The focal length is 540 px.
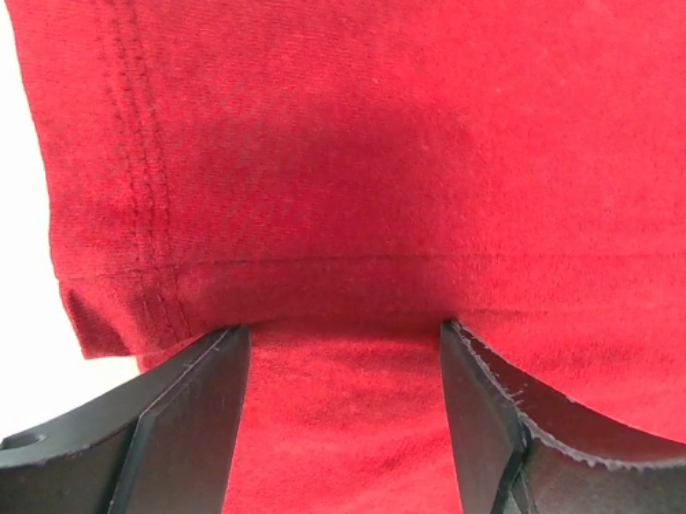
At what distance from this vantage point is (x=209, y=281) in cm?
12.9

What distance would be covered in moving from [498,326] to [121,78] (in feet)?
0.360

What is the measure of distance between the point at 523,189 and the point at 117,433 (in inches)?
3.87

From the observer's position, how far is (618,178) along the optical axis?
0.416 feet

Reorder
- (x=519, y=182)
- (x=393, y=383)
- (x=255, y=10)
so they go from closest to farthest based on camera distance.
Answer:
(x=255, y=10) → (x=519, y=182) → (x=393, y=383)

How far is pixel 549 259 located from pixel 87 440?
0.356 ft

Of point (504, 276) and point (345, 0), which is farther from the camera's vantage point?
point (504, 276)

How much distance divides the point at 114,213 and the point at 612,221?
118 millimetres

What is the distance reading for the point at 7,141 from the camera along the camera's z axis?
11.8 centimetres

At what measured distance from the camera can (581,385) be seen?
0.520 feet

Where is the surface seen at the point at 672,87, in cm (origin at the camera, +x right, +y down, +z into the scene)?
(7.6, -3.9, 11.8)

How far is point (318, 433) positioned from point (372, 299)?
50 mm

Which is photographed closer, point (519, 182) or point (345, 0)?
point (345, 0)

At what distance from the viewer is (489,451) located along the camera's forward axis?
91 mm

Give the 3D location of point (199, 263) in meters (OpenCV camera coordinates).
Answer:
(-0.033, 0.002, 0.126)

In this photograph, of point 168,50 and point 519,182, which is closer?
point 168,50

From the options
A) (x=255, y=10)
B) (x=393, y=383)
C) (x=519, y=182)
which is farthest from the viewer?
(x=393, y=383)

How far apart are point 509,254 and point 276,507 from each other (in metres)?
0.114

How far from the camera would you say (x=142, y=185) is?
116 millimetres

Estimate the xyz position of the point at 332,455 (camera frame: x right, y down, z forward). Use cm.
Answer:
(-0.3, 6.2, 16.9)

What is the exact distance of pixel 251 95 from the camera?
110 mm

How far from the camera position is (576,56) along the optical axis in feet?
0.370

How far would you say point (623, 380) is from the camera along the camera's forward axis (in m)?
0.157
